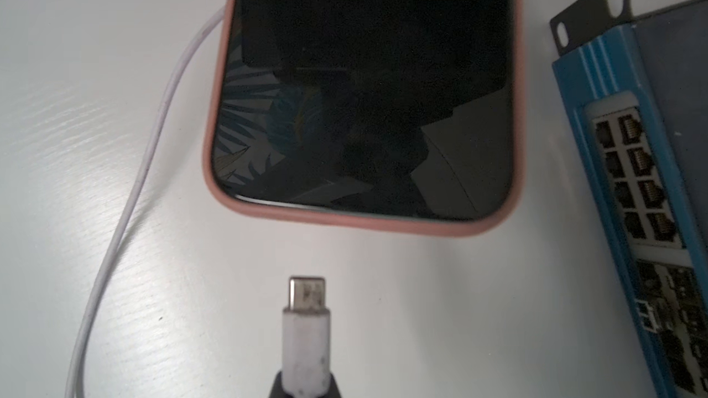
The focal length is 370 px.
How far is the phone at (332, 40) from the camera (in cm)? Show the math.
Physical span ≈ 6.9 cm
Edge pixels: (221, 39), (521, 43)
Apparent span = sqrt((521 - 221)^2 + (43 - 39)^2) = 300 px
Distance = focal length * physical span / apparent span = 370 * 6.9 / 300 = 8.5 cm
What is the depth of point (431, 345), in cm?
18.8
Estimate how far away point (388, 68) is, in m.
0.085
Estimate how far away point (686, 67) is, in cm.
15.4
